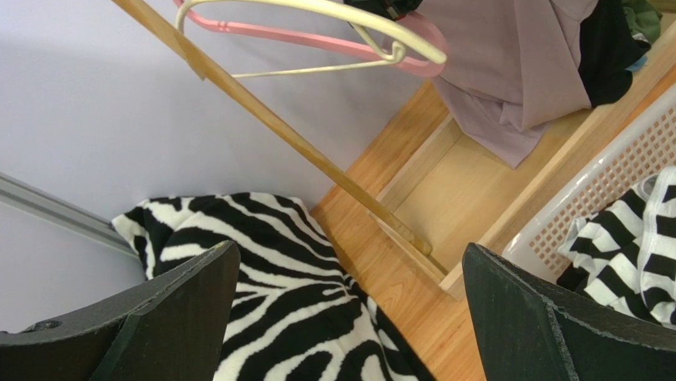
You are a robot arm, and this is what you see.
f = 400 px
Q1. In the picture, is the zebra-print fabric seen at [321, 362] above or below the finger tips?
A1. below

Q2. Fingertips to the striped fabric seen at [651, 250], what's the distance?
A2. 0.371 m

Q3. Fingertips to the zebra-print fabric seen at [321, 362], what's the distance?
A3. 0.387 m

